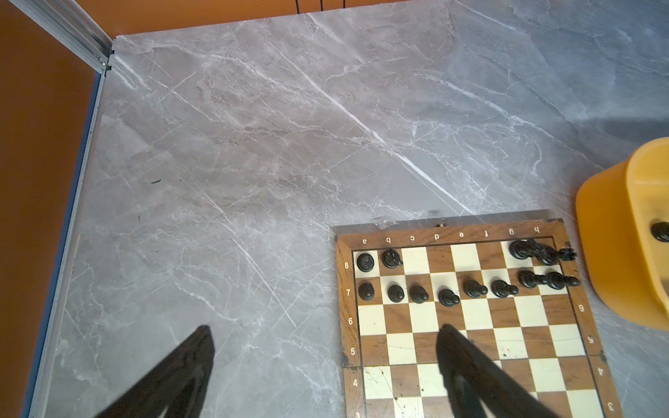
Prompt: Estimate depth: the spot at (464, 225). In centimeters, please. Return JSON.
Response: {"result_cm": 26}

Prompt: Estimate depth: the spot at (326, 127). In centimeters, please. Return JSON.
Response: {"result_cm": 31}

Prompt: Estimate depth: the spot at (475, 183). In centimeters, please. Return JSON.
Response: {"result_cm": 28}

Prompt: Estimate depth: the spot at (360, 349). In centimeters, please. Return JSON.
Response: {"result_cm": 23}

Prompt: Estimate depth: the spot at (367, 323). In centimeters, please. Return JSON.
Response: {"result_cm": 24}

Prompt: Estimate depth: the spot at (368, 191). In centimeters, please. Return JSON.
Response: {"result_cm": 29}

